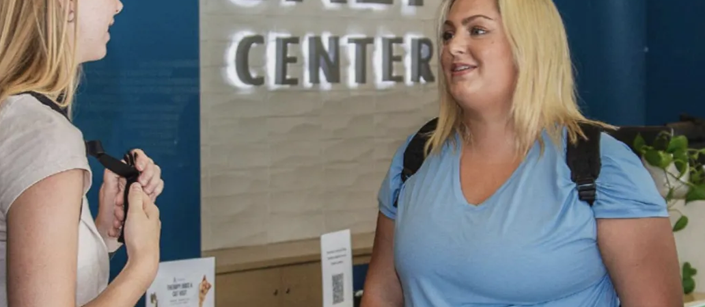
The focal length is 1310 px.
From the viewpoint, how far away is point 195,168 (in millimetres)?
5480

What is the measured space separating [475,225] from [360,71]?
4.24 metres

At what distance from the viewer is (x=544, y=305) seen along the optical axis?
6.72ft

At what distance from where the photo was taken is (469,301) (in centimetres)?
207

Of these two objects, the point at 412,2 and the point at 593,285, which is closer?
the point at 593,285

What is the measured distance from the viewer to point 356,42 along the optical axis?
6.22 m

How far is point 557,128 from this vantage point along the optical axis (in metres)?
2.15

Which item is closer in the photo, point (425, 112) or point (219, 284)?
point (219, 284)

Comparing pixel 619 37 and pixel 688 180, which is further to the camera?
pixel 619 37

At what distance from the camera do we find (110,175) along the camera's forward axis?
1942 mm

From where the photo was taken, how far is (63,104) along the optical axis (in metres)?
1.72

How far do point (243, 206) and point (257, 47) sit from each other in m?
0.70

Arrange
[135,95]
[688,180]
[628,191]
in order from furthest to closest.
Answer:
[135,95]
[688,180]
[628,191]

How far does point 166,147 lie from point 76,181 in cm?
373

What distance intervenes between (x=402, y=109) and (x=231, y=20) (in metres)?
1.25

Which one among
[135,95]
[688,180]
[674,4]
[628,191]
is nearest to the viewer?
[628,191]

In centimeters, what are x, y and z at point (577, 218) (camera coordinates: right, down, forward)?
(35, 10, 204)

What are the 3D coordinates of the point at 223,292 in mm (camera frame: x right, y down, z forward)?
(-516, 557, 5287)

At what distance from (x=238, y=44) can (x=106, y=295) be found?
3.98 meters

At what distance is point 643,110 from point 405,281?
5.87m

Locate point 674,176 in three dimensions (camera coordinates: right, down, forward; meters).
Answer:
(1.02, 0.07, 4.10)

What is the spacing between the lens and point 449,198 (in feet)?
7.00

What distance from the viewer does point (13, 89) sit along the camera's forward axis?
5.44 feet
